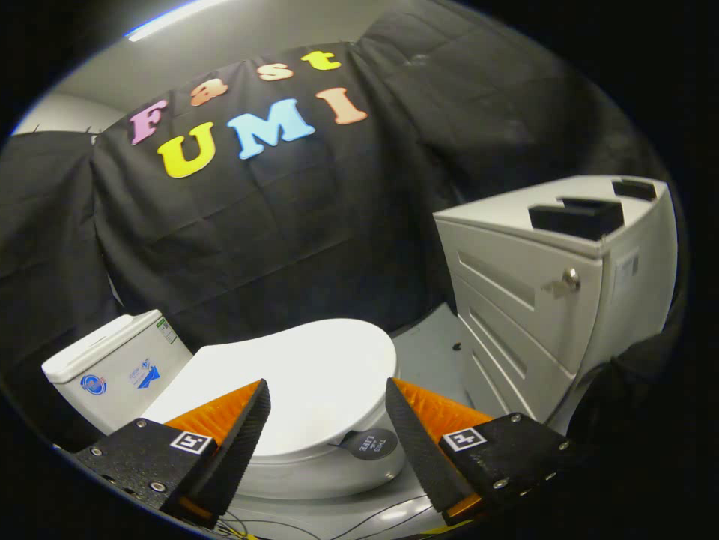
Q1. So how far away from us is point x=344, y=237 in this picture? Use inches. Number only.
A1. 41.0

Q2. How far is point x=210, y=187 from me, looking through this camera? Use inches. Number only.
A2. 34.1

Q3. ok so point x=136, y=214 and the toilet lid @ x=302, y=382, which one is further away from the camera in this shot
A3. point x=136, y=214

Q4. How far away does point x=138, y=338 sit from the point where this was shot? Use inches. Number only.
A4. 12.6

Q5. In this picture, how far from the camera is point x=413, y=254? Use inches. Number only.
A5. 45.3

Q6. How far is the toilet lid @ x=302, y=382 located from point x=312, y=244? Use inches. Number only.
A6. 30.7

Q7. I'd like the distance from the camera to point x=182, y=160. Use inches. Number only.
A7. 31.7

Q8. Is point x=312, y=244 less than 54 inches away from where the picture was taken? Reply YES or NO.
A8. YES.

